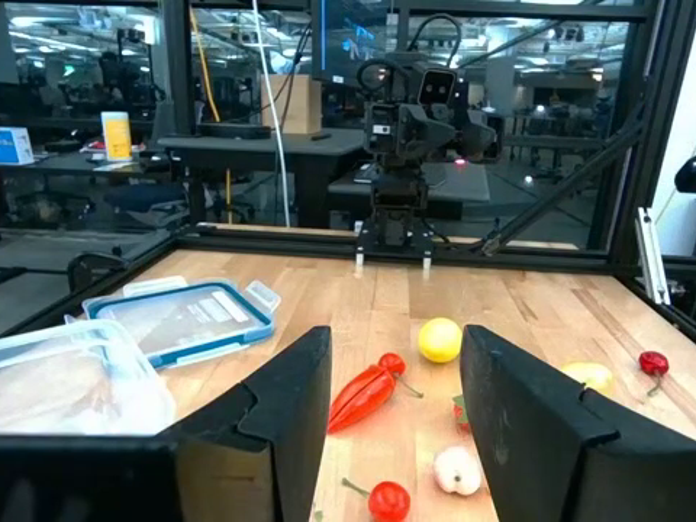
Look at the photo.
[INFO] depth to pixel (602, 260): 75.7 centimetres
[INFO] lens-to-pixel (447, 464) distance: 30.8 centimetres
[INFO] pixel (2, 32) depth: 333.0 centimetres
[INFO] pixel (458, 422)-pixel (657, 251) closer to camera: pixel (458, 422)
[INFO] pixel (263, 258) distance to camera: 76.6 centimetres
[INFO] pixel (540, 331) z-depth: 54.7 centimetres
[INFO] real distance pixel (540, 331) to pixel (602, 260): 29.5 centimetres
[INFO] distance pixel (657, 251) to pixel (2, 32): 423.1 centimetres
